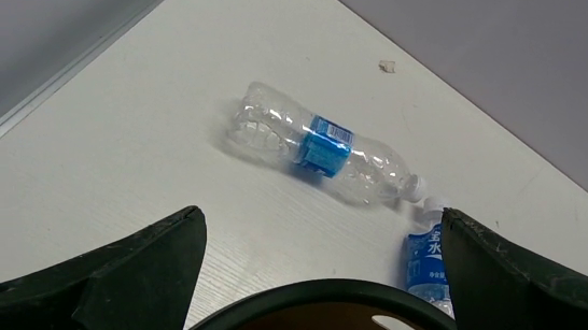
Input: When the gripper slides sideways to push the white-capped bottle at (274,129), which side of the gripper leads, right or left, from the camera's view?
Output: Left
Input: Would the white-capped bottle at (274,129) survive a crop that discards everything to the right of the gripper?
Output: Yes
